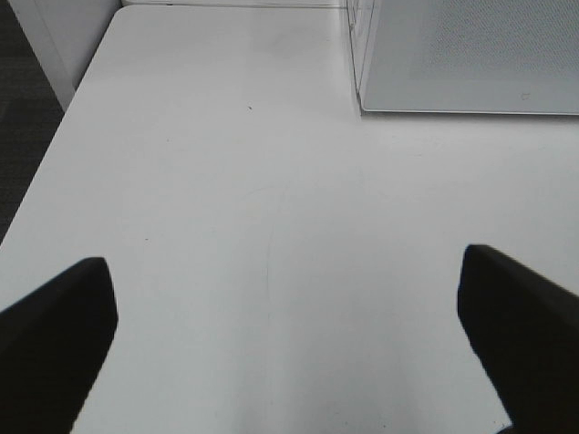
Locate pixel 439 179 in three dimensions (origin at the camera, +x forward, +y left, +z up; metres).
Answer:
(0.478, -0.160, 0.040)

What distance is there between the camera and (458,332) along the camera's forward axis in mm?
378

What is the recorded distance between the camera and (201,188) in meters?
0.469

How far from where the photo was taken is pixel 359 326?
14.95 inches

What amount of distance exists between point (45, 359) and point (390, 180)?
0.422 metres

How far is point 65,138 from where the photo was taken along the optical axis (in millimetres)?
512

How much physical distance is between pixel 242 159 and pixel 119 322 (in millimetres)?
209

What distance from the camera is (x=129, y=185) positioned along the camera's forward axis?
1.544 ft

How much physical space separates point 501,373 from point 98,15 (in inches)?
26.93

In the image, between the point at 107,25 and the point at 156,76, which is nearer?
the point at 156,76

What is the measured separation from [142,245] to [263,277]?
12.0 cm

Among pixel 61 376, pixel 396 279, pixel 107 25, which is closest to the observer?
pixel 61 376

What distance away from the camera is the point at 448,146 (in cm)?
50.7

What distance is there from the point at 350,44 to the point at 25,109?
58.42 inches

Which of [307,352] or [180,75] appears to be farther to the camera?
[180,75]

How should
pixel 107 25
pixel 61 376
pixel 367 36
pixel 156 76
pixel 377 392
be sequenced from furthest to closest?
pixel 107 25
pixel 156 76
pixel 367 36
pixel 377 392
pixel 61 376

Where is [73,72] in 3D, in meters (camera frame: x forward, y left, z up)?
(0.572, 0.276, 0.185)

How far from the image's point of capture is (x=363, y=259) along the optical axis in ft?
1.372

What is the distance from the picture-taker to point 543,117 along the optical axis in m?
0.537

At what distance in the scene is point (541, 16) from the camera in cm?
42.9

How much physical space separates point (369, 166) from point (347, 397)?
9.51 inches

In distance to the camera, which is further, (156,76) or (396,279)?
(156,76)

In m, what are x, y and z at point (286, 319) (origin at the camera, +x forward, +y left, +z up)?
(0.382, 0.002, -0.086)
